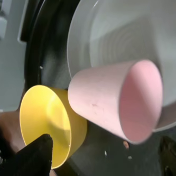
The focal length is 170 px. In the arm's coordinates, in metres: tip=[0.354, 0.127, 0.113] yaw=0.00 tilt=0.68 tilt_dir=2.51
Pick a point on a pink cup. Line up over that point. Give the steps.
Pink cup: at (116, 102)
Spot straight below the gripper: (160, 108)
Error right in the picture ≈ -0.015 m
Error up in the picture ≈ 0.016 m
Picture right, in the arm's axes = (cos(yaw), sin(yaw)) = (cos(0.00), sin(0.00)) = (1.000, 0.000)
Picture up, in the arm's axes = (-sin(yaw), cos(yaw)) = (0.000, 1.000)
Move = error right * picture right + error up * picture up = -0.015 * (1.000, 0.000) + 0.016 * (0.000, 1.000) = (-0.015, 0.016) m
New position = tip + move = (0.354, 0.127) + (-0.015, 0.016) = (0.339, 0.143) m
Distance to move = sqrt((-0.015)^2 + 0.016^2) = 0.022 m
Already lined up (within 0.02 m)? 0.022 >= 0.02, so no
